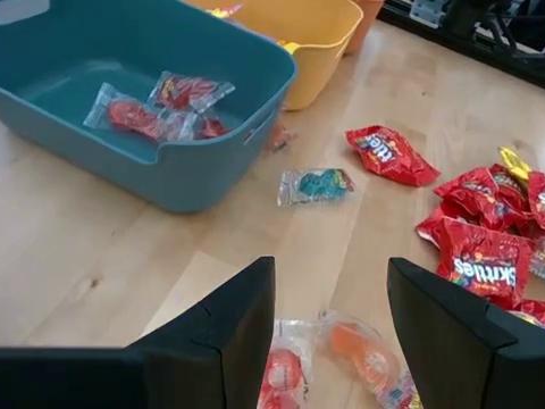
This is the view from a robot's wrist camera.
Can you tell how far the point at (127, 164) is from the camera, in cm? About 22.4 centimetres.
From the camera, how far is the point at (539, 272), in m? About 0.267 metres.
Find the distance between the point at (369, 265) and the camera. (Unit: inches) About 10.4 inches.
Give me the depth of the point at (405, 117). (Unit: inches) About 16.2 inches.
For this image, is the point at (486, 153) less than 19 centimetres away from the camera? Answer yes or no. No.
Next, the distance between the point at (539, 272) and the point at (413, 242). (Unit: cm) About 9.9 centimetres.
